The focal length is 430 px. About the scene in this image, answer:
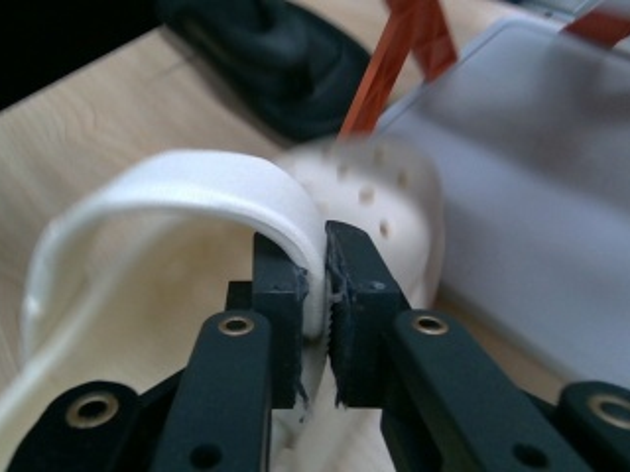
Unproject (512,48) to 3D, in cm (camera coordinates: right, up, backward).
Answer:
(15.6, 14.9, -35.5)

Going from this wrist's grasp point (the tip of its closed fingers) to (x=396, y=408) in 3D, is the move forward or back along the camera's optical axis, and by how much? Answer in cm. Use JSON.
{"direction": "back", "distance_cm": 3.9}

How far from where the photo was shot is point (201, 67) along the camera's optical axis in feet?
1.241

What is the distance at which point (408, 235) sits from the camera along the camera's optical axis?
7.07 inches

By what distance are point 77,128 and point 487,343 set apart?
340 millimetres

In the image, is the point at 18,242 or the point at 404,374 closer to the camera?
the point at 404,374

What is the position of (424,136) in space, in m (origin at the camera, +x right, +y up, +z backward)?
(0.074, 0.068, -0.302)

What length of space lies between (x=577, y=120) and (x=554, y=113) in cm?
1.5

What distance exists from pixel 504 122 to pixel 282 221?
0.868 ft

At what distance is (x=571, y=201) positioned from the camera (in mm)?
265

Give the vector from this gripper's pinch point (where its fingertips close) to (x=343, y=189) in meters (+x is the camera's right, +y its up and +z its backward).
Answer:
(0.015, 0.027, -0.078)

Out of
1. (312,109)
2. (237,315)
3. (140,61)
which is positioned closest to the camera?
(237,315)

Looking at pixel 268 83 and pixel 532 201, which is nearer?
pixel 532 201

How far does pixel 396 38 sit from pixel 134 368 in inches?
9.29

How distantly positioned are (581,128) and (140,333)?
30.4 cm

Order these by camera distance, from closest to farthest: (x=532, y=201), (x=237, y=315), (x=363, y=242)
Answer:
(x=237, y=315), (x=363, y=242), (x=532, y=201)

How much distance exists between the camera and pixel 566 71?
335 mm

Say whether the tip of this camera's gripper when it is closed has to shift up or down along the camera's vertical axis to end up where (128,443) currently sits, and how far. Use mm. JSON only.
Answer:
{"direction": "down", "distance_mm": 19}

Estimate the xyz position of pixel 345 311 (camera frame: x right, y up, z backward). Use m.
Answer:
(0.006, -0.014, -0.082)

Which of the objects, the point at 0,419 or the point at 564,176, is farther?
the point at 564,176

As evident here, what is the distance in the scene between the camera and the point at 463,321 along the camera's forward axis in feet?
0.766

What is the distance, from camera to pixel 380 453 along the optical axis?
0.198m

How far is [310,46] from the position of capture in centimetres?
33.5

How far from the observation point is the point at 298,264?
92 mm

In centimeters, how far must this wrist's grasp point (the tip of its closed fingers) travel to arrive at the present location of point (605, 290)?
19.1

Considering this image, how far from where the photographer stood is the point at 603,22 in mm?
339

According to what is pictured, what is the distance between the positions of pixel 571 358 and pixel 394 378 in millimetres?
177
